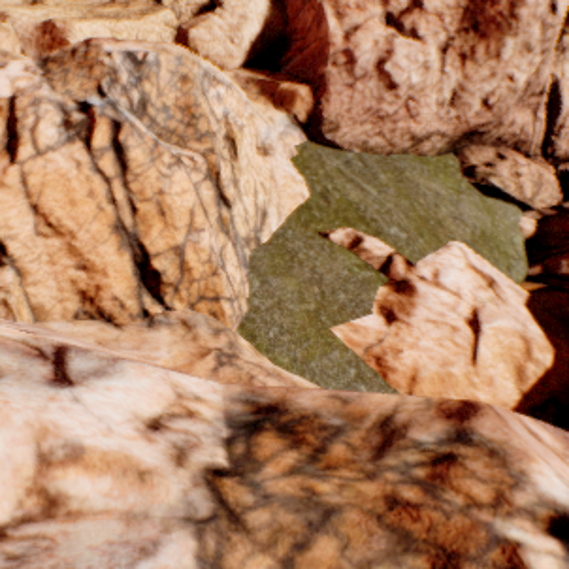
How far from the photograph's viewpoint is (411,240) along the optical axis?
1225 centimetres

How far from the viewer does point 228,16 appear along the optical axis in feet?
44.7

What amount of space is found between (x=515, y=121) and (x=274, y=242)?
7.20 metres

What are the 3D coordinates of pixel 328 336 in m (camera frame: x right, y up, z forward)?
(0.64, -0.86, 10.31)

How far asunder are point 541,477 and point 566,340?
8.68 metres

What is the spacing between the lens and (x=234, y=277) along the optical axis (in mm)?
9694

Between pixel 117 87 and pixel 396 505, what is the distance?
23.2 ft

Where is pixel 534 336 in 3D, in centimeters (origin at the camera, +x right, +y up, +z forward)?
(422, -92, 1171)

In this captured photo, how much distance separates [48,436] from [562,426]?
10173 millimetres

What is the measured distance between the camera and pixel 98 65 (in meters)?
8.48

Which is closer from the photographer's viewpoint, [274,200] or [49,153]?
[49,153]

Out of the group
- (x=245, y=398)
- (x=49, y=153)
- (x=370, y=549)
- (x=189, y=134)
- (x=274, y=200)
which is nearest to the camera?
(x=370, y=549)

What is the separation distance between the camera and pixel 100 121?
7.98 meters

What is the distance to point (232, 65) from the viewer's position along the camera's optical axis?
13.6 metres

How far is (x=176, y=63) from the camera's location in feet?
30.1

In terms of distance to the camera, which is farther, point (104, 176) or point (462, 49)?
point (462, 49)

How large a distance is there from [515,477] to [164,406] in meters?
2.25

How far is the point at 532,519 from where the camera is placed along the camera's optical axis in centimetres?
377

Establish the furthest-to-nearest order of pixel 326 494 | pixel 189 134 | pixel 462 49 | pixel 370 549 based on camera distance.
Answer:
pixel 462 49, pixel 189 134, pixel 326 494, pixel 370 549

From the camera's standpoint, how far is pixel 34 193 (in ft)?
24.9

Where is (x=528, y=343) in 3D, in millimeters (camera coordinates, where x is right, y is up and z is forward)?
(4047, -1029, 11469)

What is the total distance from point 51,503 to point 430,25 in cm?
1333

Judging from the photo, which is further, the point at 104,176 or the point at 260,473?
the point at 104,176
